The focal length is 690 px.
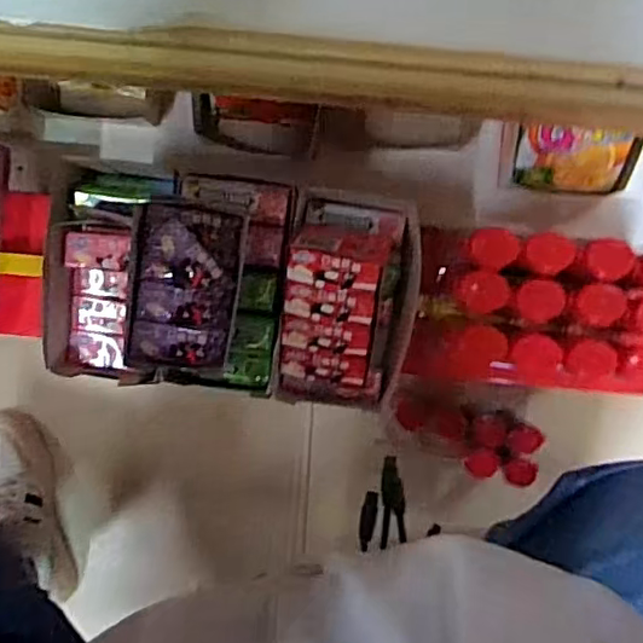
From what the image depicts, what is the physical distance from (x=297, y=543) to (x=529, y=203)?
0.450 metres

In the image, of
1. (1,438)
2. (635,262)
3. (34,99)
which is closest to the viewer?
(635,262)

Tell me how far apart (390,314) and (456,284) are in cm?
6.8

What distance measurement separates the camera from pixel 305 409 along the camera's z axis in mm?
793

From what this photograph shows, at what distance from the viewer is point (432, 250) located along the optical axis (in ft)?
1.866

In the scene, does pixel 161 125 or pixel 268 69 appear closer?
pixel 268 69

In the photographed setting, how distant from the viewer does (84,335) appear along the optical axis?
1.788 feet

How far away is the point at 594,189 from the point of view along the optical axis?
0.629 metres

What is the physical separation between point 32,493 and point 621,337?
60.7cm

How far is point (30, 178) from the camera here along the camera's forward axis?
0.665 meters

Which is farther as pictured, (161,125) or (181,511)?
(181,511)

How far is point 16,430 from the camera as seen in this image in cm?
73.4

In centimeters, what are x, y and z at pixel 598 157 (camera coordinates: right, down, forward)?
(24.3, -14.3, 60.8)

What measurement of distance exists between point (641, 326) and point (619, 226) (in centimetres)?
18.2

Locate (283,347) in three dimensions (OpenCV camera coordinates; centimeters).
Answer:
(-2.9, 2.0, 52.5)

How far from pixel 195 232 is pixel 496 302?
0.725 feet

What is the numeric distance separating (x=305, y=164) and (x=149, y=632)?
0.479 meters

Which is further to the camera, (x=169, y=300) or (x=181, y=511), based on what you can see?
(x=181, y=511)

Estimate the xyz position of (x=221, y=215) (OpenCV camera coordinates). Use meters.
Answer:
(-0.072, -0.077, 0.501)

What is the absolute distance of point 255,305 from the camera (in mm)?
522

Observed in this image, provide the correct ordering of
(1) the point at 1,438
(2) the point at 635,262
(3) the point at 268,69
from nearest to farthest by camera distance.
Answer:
(3) the point at 268,69, (2) the point at 635,262, (1) the point at 1,438

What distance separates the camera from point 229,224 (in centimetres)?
50.0

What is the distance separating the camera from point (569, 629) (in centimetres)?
21.4
